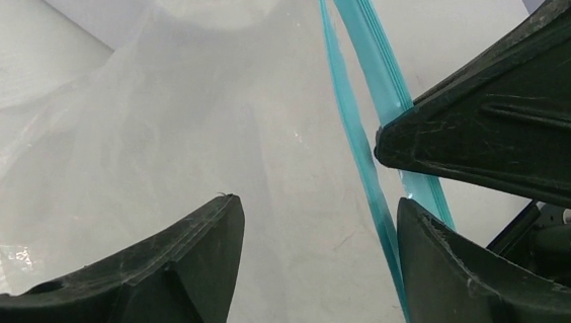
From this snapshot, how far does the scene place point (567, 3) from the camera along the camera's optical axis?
0.119 m

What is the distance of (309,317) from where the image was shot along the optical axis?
1.255 feet

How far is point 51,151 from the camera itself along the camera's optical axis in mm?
327

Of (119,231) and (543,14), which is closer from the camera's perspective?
(543,14)

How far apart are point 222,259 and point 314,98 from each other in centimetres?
30.9

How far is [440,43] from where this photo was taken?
538 millimetres

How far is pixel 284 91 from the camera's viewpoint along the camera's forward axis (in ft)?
1.348

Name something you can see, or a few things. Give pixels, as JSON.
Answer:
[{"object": "clear film", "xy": [200, 90]}, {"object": "zipper", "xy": [357, 39]}]

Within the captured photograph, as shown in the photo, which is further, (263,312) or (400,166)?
(263,312)

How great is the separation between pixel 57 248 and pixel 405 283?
10.64 inches

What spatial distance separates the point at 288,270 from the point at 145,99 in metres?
0.184

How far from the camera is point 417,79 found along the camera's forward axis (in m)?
0.505

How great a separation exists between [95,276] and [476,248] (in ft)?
0.257

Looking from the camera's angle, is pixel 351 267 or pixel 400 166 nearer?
pixel 400 166

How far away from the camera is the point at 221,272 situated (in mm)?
129

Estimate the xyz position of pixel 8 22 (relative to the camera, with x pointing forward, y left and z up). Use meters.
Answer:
(0.333, 0.197, 0.099)

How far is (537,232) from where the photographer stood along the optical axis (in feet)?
1.669

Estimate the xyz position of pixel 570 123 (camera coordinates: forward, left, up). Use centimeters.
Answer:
(11.9, -8.3, 1.1)
